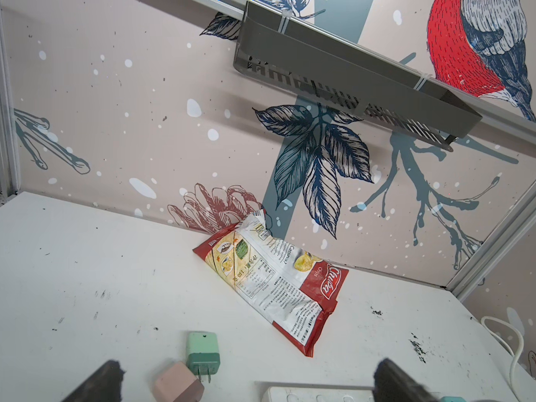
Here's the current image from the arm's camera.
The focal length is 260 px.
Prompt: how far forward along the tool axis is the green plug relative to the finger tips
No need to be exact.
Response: 7 in

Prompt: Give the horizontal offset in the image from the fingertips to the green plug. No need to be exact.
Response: left 2 in

